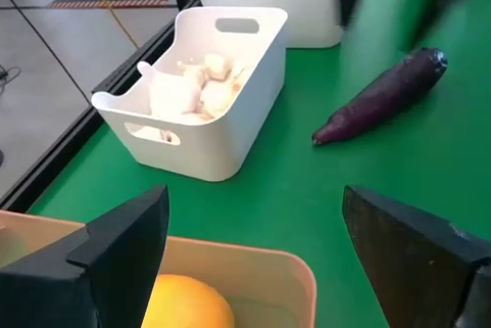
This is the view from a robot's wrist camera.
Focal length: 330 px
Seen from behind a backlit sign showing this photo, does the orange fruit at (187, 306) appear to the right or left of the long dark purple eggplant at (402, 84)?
Right.
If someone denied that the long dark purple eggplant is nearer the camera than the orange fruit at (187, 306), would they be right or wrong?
Right.
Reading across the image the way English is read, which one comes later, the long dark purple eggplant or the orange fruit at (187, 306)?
The long dark purple eggplant.
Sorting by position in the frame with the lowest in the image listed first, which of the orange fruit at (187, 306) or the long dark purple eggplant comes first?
The orange fruit.
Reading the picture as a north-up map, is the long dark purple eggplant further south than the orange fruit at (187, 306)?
No.
